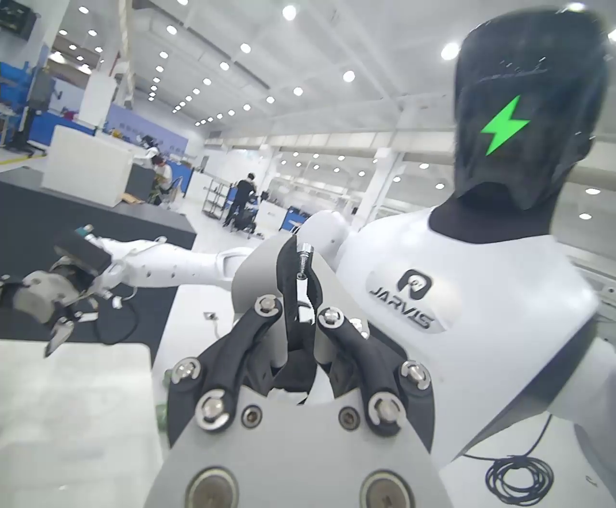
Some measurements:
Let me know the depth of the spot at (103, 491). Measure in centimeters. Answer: Around 31.0 centimeters.
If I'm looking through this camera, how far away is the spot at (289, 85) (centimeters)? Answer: It's 617.4 centimeters away.
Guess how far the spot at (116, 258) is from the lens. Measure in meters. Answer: It's about 0.433 meters away.
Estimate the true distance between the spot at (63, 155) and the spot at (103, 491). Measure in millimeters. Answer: approx 1048 millimeters
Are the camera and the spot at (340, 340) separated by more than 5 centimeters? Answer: yes
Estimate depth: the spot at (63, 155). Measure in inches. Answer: Close to 30.9 inches.
